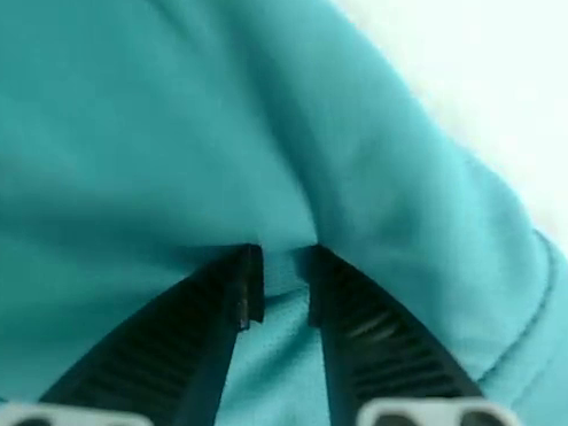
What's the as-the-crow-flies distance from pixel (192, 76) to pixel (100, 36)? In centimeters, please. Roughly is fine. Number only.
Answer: 2
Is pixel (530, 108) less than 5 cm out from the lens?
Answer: no
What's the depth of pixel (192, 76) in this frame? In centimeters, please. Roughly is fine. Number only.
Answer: 11
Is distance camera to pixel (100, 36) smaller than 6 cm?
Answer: no
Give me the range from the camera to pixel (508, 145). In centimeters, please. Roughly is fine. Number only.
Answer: 12
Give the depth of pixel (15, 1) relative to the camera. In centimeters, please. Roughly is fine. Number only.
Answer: 10
